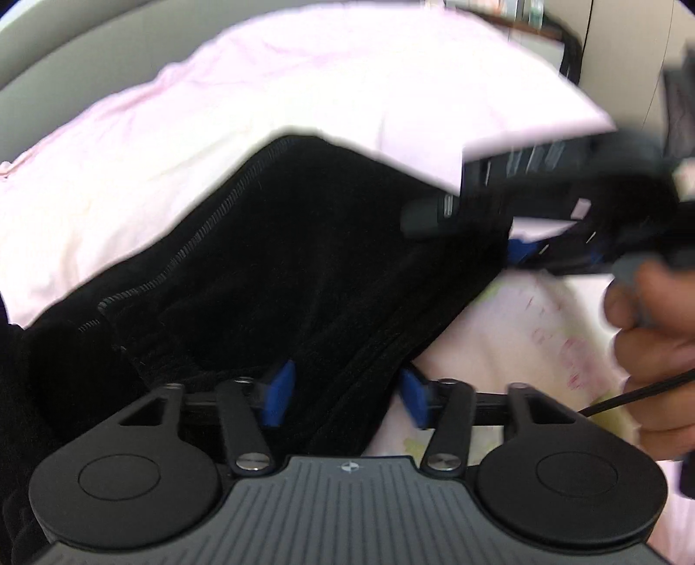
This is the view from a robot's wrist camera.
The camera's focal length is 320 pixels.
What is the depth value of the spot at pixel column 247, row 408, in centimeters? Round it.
8cm, roughly.
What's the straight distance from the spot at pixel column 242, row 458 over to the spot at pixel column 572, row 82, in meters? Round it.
Close to 2.00m.
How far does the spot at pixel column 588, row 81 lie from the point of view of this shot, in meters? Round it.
Looks like 1.07m.
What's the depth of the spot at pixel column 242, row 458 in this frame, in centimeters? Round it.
It's roughly 6cm from the lens.
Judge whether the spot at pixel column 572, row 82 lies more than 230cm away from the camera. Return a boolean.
False
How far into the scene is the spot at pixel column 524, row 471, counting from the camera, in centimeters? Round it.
Close to 5cm.
